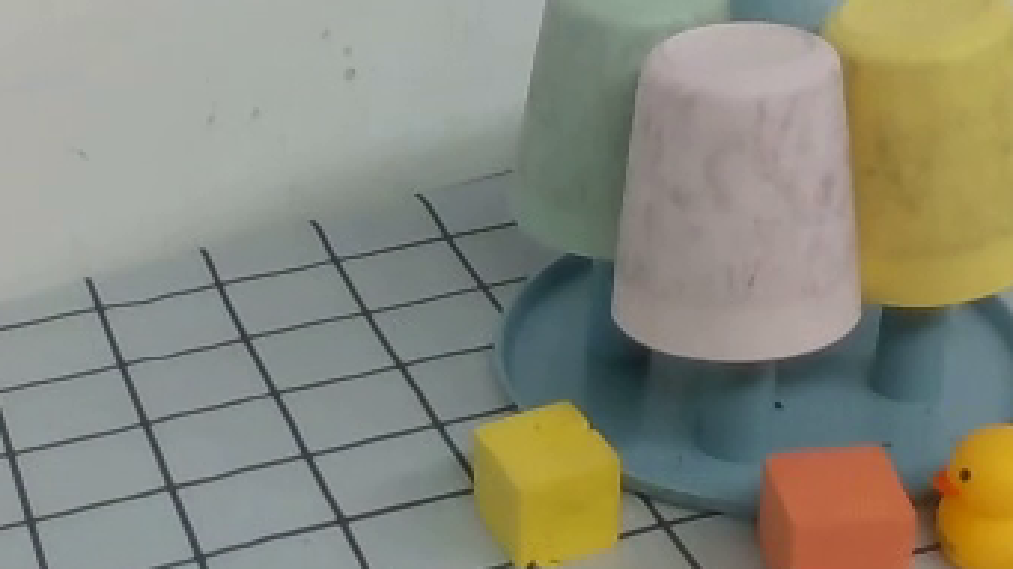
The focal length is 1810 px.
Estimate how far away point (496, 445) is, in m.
0.549
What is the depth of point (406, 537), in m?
0.564
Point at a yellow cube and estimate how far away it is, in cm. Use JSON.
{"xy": [546, 466], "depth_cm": 54.0}
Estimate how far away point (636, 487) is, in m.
0.576
